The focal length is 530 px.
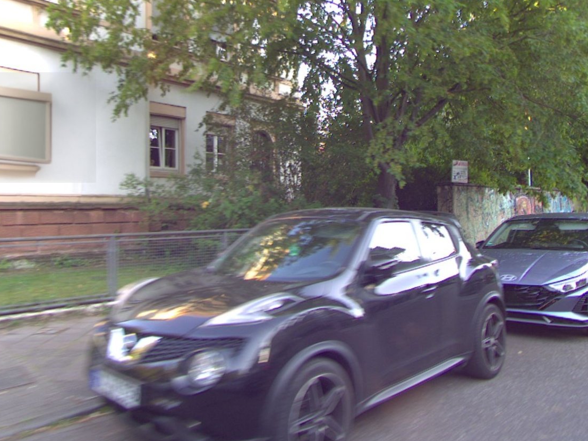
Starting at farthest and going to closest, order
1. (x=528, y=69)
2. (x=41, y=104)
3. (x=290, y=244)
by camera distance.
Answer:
(x=41, y=104) → (x=528, y=69) → (x=290, y=244)

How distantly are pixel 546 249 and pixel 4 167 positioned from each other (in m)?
9.95

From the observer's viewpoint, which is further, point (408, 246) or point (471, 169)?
point (471, 169)

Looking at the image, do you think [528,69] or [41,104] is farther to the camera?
[41,104]

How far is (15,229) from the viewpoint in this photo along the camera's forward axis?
1055cm

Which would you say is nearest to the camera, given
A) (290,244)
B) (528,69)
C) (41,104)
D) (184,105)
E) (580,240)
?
(290,244)

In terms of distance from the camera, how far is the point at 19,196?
10.7 metres

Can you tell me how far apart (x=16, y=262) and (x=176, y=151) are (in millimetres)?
5877

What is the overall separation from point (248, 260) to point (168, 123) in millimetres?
11539

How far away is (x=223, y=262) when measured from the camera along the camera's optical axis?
427cm

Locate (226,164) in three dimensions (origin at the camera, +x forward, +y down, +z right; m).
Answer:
(13.13, -1.36, -1.72)

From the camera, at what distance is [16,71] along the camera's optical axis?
1060 centimetres

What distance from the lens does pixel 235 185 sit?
1041cm

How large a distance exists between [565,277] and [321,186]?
6916 mm

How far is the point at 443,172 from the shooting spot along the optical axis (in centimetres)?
1578

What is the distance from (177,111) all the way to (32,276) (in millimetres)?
6762

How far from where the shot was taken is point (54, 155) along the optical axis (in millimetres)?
11547

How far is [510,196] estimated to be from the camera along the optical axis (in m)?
17.2

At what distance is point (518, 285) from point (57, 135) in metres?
10.3

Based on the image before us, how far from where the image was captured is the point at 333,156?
38.5 feet

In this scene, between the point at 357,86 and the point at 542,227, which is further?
the point at 357,86

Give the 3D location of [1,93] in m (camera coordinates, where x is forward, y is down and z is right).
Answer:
(10.48, -2.56, -6.14)

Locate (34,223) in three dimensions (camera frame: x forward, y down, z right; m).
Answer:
(10.87, 0.08, -5.56)
